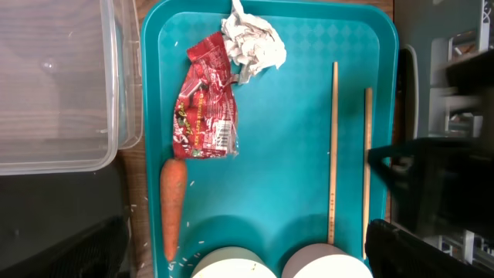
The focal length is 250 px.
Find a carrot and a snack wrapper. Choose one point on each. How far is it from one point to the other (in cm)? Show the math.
Carrot: at (174, 171), depth ≈ 27.8 cm
Snack wrapper: at (204, 115), depth ≈ 27.8 cm
Gap in the image plane ≈ 7.0 cm
Depth gap = 27.8 - 27.8 = 0.0 cm
Straight-line distance = √(gap in the image plane² + depth gap²) = √(7.0² + 0.0²) = 7.0 cm
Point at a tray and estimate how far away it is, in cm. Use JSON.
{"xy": [256, 203], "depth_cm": 32.4}
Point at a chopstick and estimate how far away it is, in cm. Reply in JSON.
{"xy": [367, 140], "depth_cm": 33.2}
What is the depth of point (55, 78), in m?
0.27
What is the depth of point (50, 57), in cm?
26.9
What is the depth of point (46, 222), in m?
0.29
